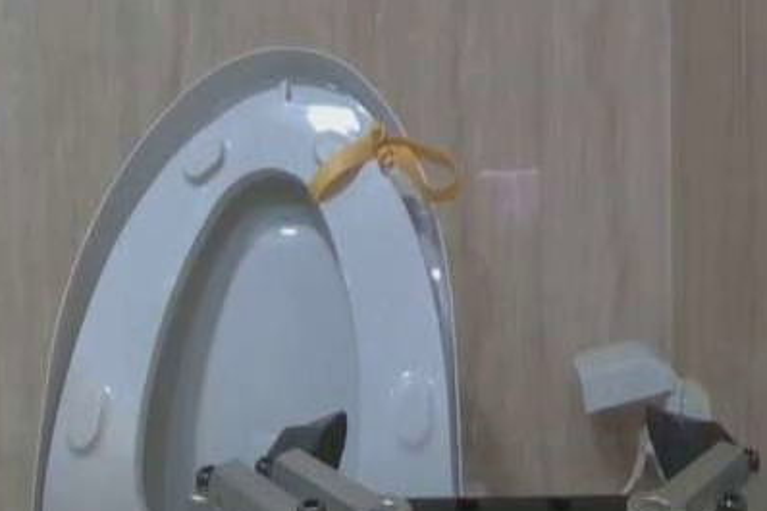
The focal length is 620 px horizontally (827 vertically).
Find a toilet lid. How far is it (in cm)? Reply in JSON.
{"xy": [245, 307], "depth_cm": 64.3}
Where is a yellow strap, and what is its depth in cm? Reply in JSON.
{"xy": [403, 153], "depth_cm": 61.2}
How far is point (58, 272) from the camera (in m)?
0.899
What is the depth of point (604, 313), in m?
0.907
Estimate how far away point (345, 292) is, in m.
0.639
